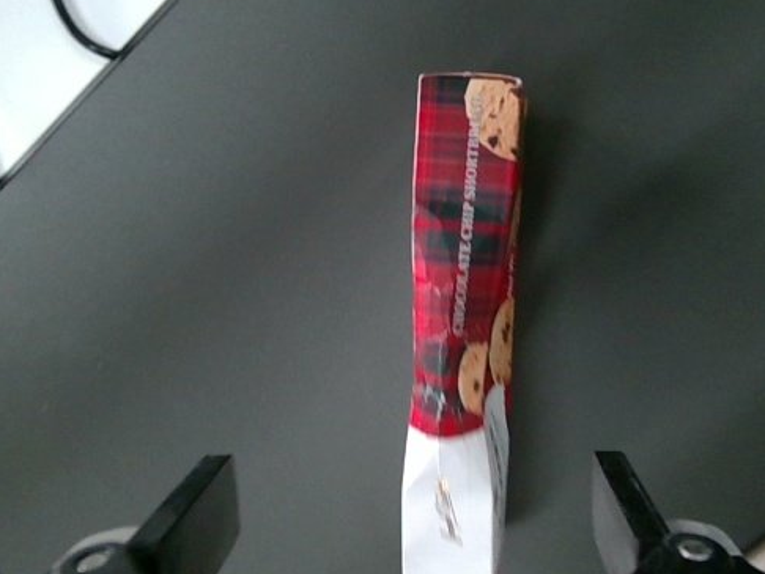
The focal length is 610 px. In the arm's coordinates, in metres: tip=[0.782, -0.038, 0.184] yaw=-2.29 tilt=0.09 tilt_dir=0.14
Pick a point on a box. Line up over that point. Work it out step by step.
Box: pixel (463, 346)
Spot straight below the gripper: (437, 371)
Error right in the picture ≈ 0.011 m
Error up in the picture ≈ 0.009 m
Picture right, in the arm's axes = (cos(yaw), sin(yaw)) = (cos(-2.29), sin(-2.29)) = (-0.659, -0.752)
Picture up, in the arm's axes = (-sin(yaw), cos(yaw)) = (0.752, -0.659)
Move = error right * picture right + error up * picture up = 0.011 * (-0.659, -0.752) + 0.009 * (0.752, -0.659) = (0.000, -0.014) m
Goal = tip + move = (0.782, -0.038) + (0.000, -0.014) = (0.782, -0.052) m
Length of the move = sqrt(0.000^2 + (-0.014)^2) = 0.014 m
Lined up before the move (within 0.02 m)? 0.014 < 0.02, so yes
